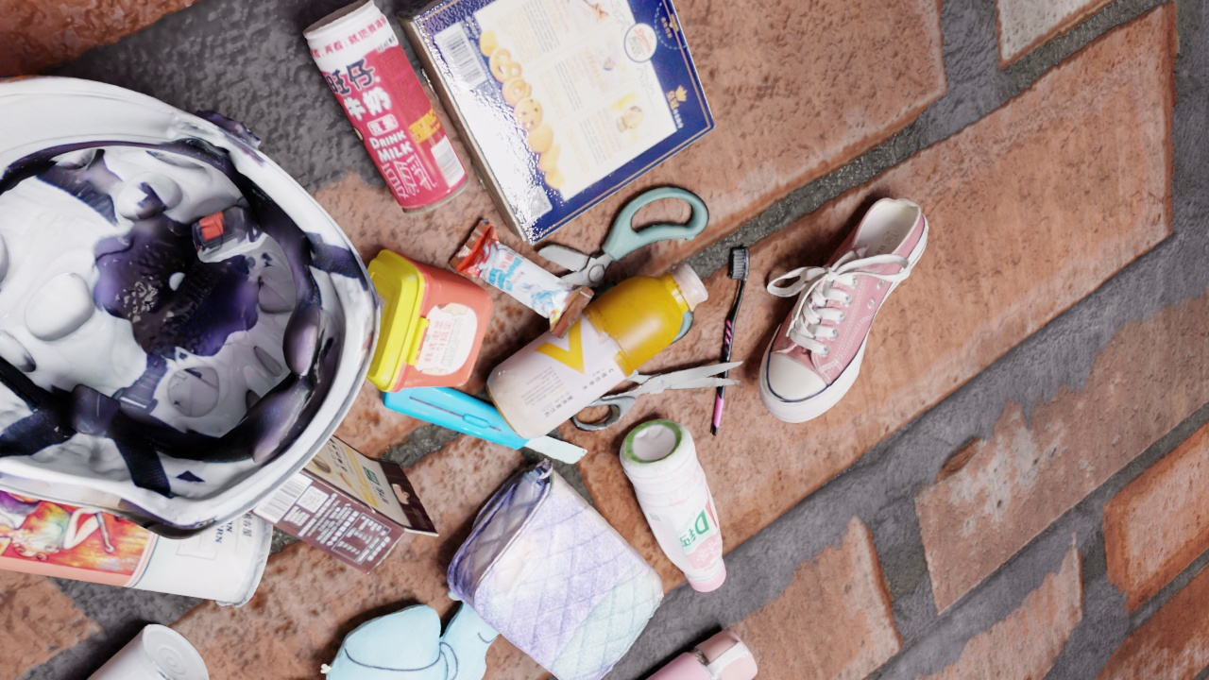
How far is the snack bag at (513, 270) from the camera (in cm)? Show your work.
Endpoints: (464, 241), (579, 317)
Physical size ~ 10.5 cm
Size in pixels = sqrt((579 - 464)**2 + (317 - 241)**2) = 138 px
Focal length ~ 870 px
Depth = focal length * physical size / size in pixels = 870 * 10.5 / 138 = 66.2 cm
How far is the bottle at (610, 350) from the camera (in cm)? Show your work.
Endpoints: (500, 413), (698, 276)
Physical size ~ 19.3 cm
Size in pixels = sqrt((698 - 500)**2 + (413 - 276)**2) = 241 px
Depth = focal length * physical size / size in pixels = 870 * 19.3 / 241 = 69.7 cm
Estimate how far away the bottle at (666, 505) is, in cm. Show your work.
Endpoints: (646, 421), (705, 592)
Physical size ~ 17.1 cm
Size in pixels = sqrt((705 - 646)**2 + (592 - 421)**2) = 181 px
Depth = focal length * physical size / size in pixels = 870 * 17.1 / 181 = 82.2 cm
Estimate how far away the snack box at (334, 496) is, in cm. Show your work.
Endpoints: (305, 466), (437, 534)
Physical size ~ 10.6 cm
Size in pixels = sqrt((437 - 305)**2 + (534 - 466)**2) = 148 px
Depth = focal length * physical size / size in pixels = 870 * 10.6 / 148 = 62.3 cm
